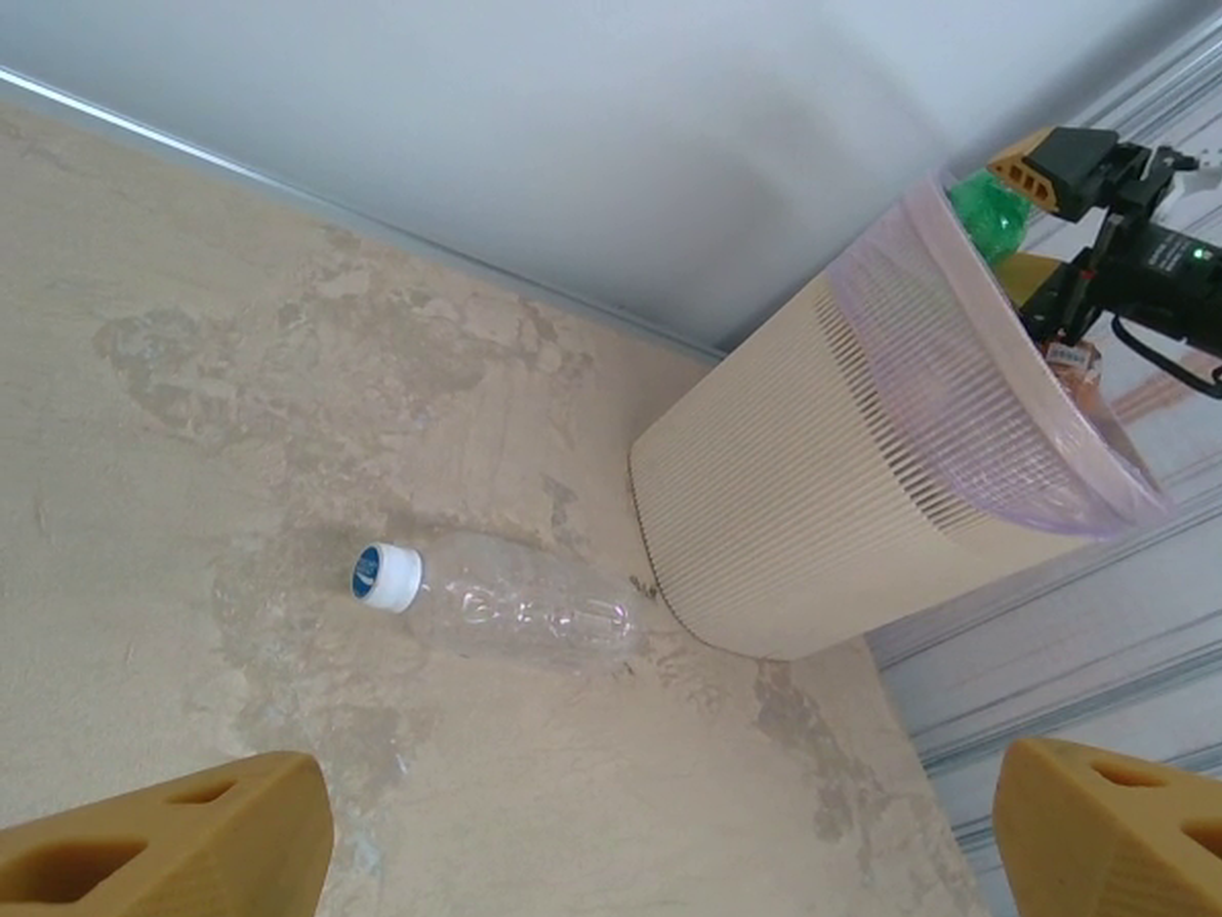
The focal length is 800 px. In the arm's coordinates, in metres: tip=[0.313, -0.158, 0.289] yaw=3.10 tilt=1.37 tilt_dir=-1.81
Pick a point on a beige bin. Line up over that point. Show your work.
Beige bin: at (821, 493)
Where the gripper would land: below the picture
Error right in the picture ≈ 0.245 m
Error up in the picture ≈ 0.318 m
Picture right, in the arm's axes = (cos(yaw), sin(yaw)) = (cos(3.10), sin(3.10)) = (-0.999, 0.042)
Picture up, in the arm's axes = (-sin(yaw), cos(yaw)) = (-0.042, -0.999)
Move = error right × picture right + error up × picture up = 0.245 × (-0.999, 0.042) + 0.318 × (-0.042, -0.999) = (-0.258, -0.307) m
Goal = tip + move = (0.313, -0.158) + (-0.258, -0.307) = (0.055, -0.465) m
Distance to move = √((-0.258)² + (-0.307)²) = 0.401 m
Lined up before the move (within 0.02 m)? 0.401 ≥ 0.02, so no
